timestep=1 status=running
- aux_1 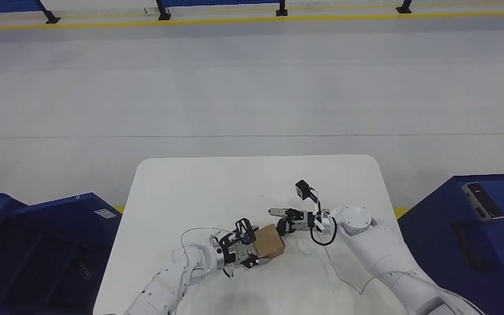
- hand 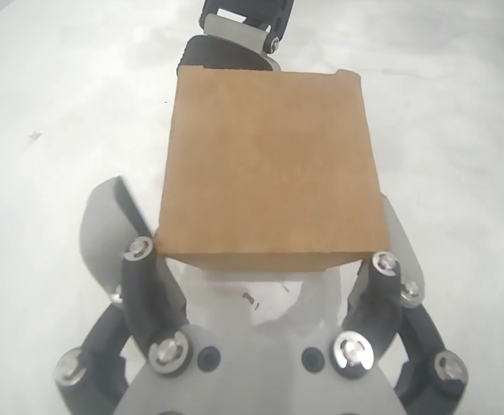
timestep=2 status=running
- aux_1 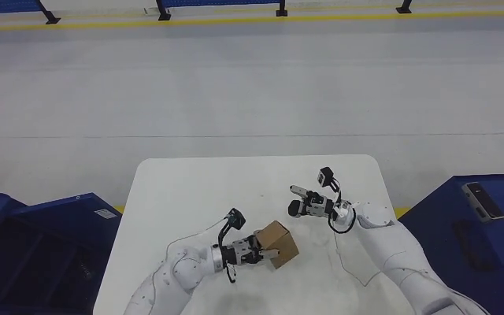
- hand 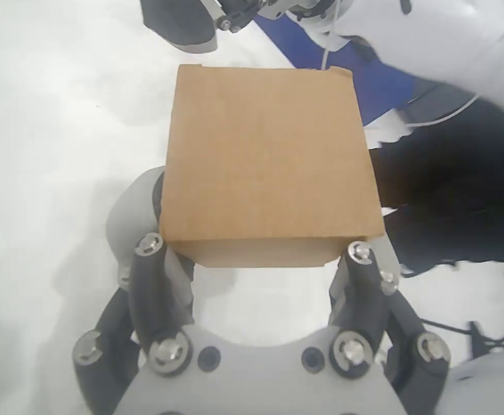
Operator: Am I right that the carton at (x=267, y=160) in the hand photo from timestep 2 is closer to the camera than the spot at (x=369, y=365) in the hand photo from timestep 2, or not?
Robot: no
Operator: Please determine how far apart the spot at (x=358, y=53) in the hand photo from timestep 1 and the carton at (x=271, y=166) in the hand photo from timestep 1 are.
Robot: 221 mm
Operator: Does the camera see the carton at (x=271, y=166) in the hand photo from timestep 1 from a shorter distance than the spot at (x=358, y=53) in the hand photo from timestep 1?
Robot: yes
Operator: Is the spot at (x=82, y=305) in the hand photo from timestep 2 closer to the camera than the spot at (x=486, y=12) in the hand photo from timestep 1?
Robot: yes
